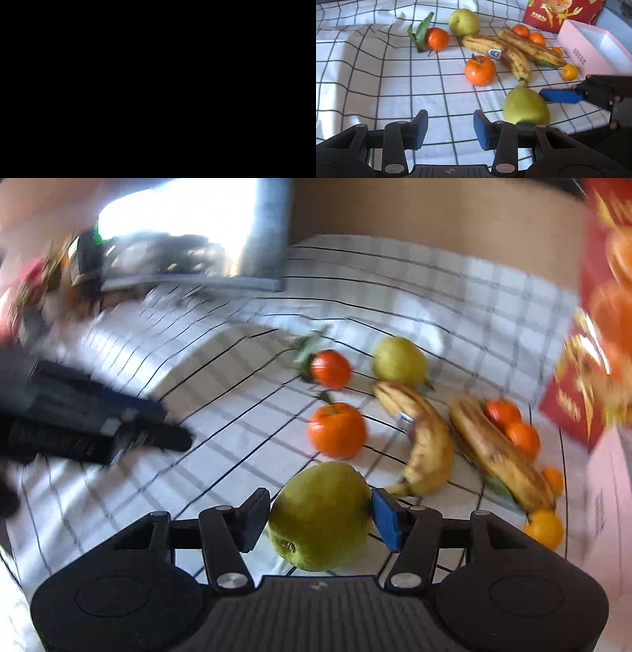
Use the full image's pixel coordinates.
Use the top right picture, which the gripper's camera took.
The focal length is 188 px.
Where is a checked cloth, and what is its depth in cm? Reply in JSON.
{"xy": [349, 66], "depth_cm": 24.9}
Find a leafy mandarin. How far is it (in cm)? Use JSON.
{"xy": [436, 39], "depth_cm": 31.4}
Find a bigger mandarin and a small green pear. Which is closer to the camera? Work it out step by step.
Bigger mandarin: at (479, 70), depth ≈ 26.4 cm
Small green pear: at (463, 21), depth ≈ 34.4 cm
Compare the depths: 26.4 < 34.4
Closer to the camera: bigger mandarin
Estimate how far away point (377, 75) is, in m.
0.28
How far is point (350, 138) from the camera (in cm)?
7.3
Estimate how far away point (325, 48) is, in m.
0.25
